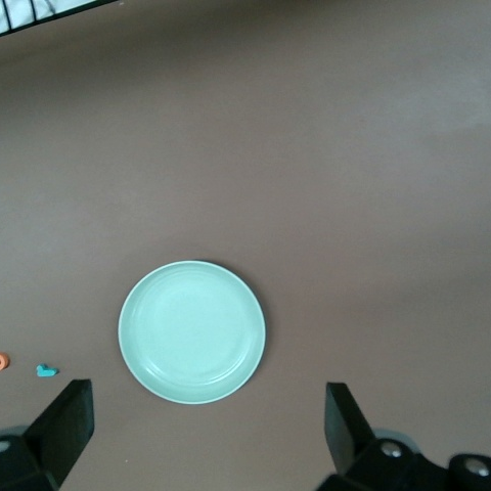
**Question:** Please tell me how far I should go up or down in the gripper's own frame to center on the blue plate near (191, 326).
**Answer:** down: 0.097 m

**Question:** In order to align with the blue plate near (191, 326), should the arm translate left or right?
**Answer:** left

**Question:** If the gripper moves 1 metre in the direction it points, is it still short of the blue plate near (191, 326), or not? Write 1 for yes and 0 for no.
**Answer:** 0

